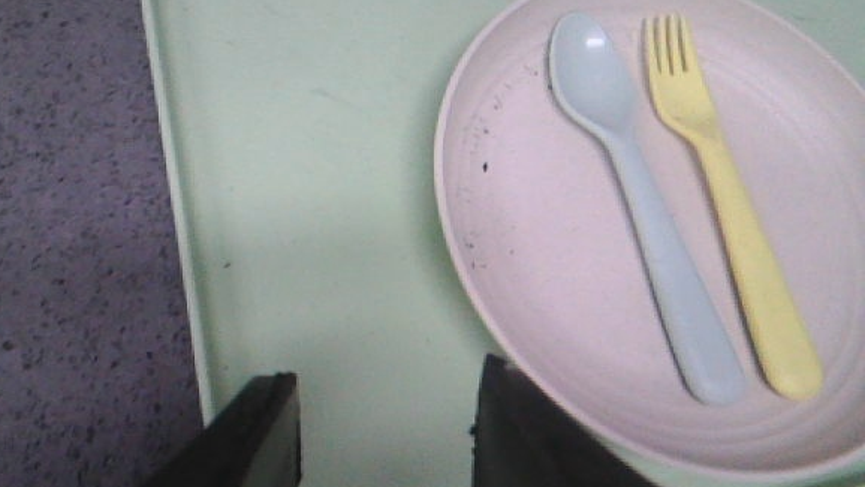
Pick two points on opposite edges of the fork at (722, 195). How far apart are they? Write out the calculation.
Actual size ≈ 15.9 cm
Edges: (653, 18), (802, 399)
Size in the image = √((802 − 653)² + (399 − 18)²) = 409 px
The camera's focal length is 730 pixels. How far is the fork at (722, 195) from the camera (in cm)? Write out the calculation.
Depth = focal length × actual size / size in the image = 730 × 15.9 / 409 = 28.4 cm
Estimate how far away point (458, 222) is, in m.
0.253
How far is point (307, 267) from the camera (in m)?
0.250
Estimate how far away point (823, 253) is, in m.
0.293
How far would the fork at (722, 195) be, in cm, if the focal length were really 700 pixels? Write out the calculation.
Depth = focal length × actual size / size in the image = 700 × 15.9 / 409 = 27.2 cm
